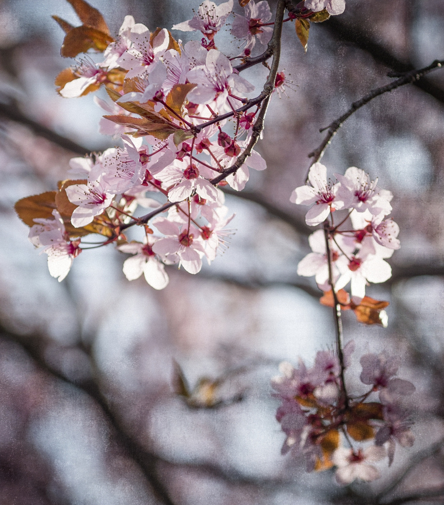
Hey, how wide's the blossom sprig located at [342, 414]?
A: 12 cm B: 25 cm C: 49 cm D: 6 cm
D
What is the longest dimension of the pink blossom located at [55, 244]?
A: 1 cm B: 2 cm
B
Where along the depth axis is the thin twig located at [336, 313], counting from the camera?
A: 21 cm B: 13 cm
A
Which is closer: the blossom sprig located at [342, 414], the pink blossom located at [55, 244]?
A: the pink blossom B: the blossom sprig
A
